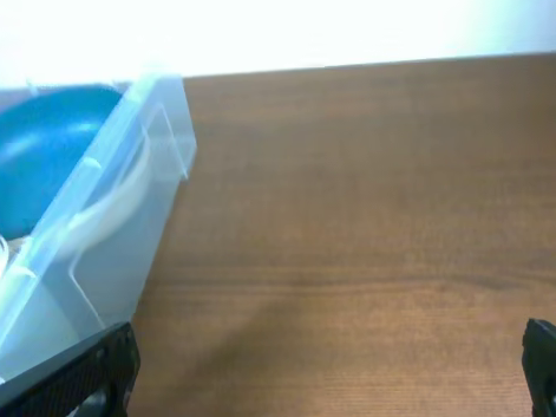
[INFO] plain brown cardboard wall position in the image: Plain brown cardboard wall not visible.
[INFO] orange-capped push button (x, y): Not visible.
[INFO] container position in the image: <124, 194>
